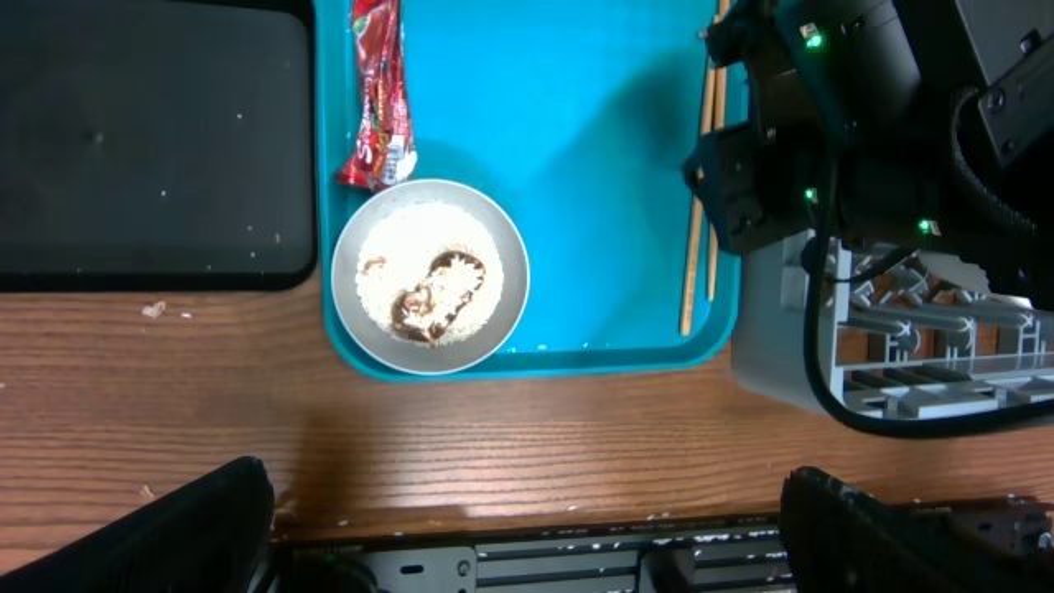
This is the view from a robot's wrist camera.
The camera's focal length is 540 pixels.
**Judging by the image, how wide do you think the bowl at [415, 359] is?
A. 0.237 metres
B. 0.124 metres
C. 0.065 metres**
B

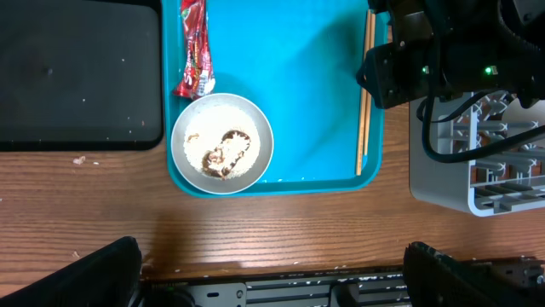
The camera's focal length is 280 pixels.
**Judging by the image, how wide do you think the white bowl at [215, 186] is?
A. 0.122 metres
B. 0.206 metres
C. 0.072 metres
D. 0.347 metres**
A

